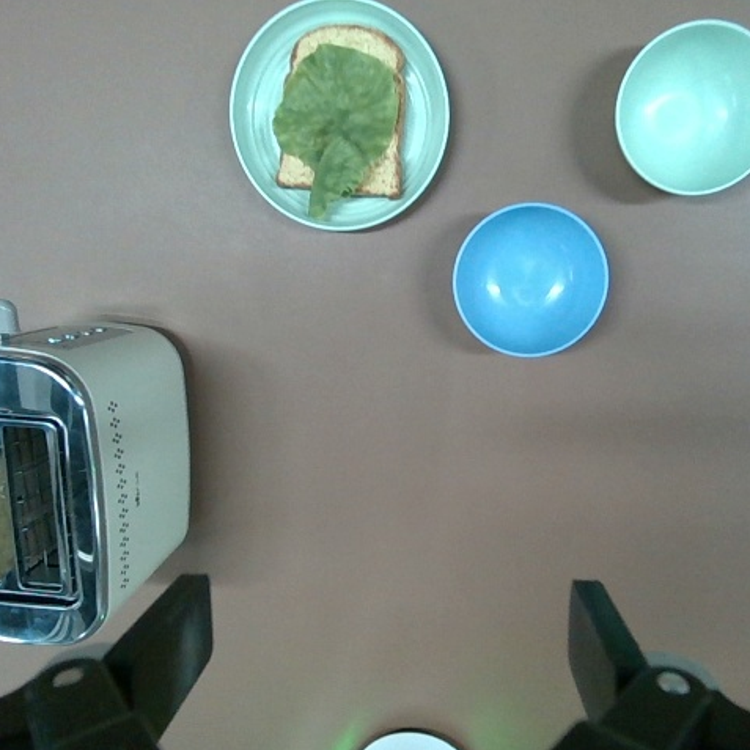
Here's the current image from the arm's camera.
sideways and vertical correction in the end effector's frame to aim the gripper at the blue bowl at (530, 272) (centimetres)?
The gripper should go 10.3 centimetres right and 12.8 centimetres up.
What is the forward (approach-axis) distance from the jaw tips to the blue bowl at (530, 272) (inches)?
16.4 inches ahead.
